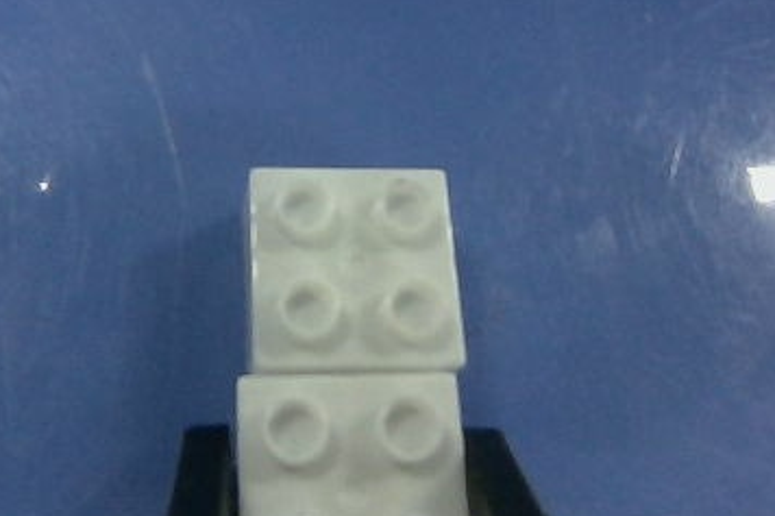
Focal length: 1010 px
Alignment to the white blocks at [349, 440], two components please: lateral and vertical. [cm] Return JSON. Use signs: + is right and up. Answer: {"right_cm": 0.0, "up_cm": 1.5}
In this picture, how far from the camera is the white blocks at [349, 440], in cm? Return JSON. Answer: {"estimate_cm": 14.3}
